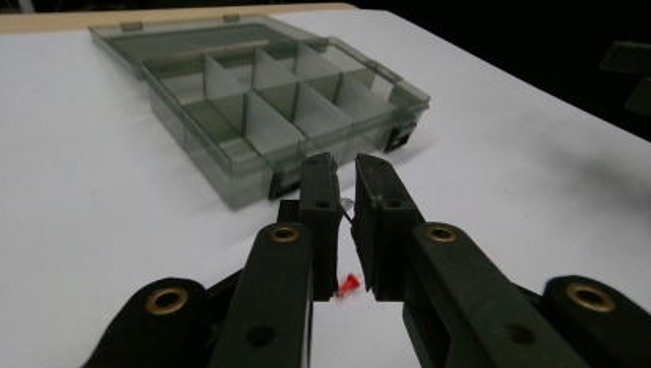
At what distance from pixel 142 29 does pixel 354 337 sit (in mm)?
367

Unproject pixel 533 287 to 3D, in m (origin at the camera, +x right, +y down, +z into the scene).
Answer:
(0.137, 0.068, 0.225)

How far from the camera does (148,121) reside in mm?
259

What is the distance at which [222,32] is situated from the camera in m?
0.39

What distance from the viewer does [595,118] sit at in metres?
0.47

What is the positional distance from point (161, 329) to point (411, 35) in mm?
589

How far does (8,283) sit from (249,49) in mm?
231

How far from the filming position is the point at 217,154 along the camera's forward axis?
0.630ft

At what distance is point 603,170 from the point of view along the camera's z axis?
0.37 meters

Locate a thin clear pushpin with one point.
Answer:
(348, 208)

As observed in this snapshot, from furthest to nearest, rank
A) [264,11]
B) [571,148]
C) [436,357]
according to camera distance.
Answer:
[264,11] → [571,148] → [436,357]

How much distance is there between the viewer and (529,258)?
0.798 feet

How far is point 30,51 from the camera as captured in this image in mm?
296

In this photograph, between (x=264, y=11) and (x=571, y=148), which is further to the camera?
(x=264, y=11)

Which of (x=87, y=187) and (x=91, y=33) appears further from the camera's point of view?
(x=91, y=33)

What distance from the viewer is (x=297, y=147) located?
0.686ft

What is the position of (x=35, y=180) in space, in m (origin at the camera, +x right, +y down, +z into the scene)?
(-0.171, -0.002, 0.198)

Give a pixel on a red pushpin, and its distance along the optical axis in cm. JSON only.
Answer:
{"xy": [348, 285], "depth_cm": 18.9}

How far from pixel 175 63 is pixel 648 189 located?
476mm
